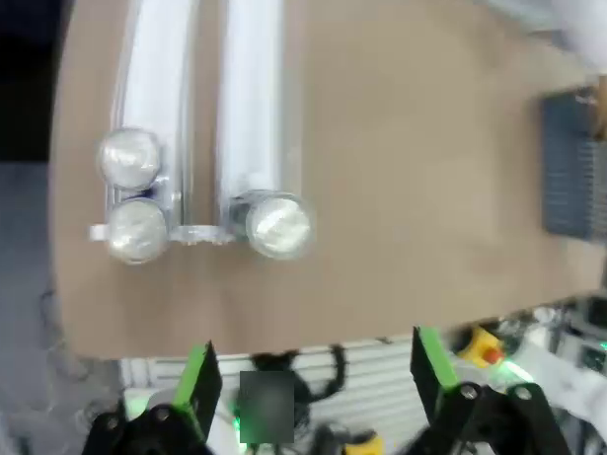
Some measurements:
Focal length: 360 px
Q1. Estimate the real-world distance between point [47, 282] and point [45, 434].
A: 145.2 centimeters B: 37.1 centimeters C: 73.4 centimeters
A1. C

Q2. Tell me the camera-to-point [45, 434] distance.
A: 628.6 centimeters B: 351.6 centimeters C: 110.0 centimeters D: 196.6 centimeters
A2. C

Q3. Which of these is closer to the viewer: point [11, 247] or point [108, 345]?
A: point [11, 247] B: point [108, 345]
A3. B

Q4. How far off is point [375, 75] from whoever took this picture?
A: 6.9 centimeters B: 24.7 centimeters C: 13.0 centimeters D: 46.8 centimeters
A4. D

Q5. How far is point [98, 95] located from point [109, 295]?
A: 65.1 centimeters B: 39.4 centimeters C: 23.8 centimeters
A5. C

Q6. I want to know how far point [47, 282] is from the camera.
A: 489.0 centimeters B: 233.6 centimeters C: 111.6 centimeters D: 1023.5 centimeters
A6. C

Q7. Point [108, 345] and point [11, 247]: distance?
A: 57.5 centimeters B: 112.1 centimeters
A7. B

